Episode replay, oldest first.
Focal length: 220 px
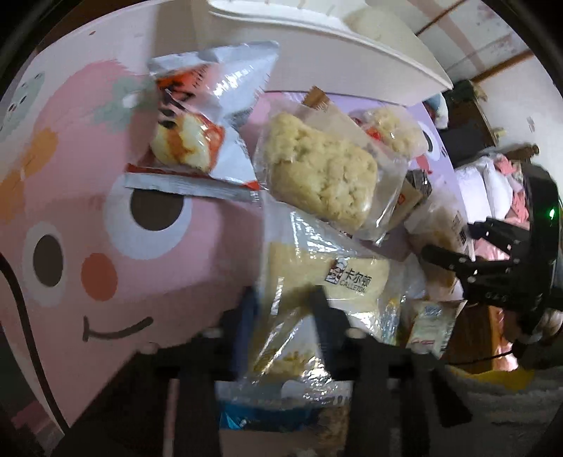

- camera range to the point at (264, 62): 9.2 cm
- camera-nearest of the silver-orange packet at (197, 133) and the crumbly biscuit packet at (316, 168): the silver-orange packet
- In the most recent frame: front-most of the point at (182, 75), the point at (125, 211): the point at (182, 75)
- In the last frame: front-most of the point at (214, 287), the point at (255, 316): the point at (255, 316)
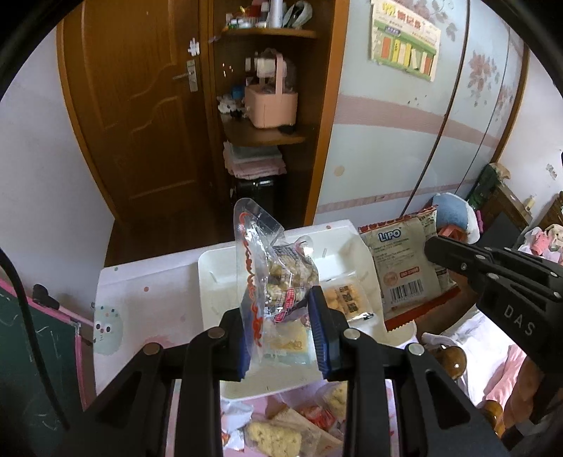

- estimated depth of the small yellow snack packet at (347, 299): 35.4 cm
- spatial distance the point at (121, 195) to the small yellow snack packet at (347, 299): 155.3 cm
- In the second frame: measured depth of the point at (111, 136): 88.8 cm
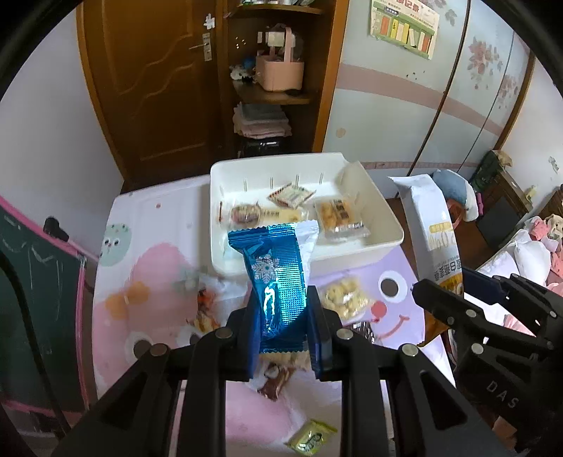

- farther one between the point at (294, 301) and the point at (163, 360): the point at (294, 301)
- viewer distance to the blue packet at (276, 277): 10.5 cm
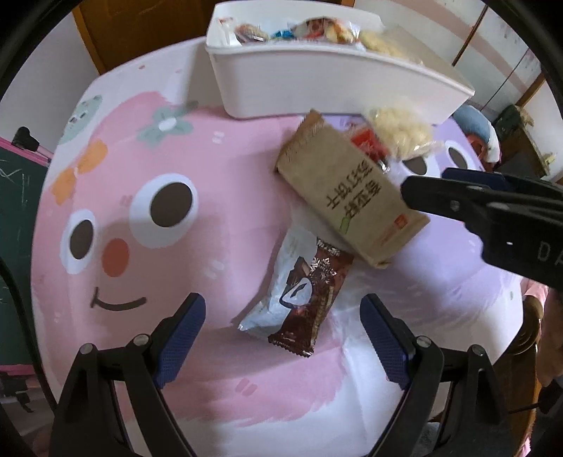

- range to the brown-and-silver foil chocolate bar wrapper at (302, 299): 13.3 cm
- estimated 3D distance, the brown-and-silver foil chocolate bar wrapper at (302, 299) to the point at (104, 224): 18.6 cm
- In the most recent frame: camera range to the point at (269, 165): 17.6 cm
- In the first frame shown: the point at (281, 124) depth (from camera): 12.3 cm
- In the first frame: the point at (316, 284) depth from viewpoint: 11.5 cm
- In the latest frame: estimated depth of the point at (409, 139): 16.9 cm
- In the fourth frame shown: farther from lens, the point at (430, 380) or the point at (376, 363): the point at (376, 363)
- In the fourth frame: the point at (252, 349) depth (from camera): 13.5 cm
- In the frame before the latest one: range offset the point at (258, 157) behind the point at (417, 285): 30.3 cm
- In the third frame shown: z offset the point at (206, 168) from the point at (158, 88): 63.6 cm
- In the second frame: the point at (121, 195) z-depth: 120.4 cm
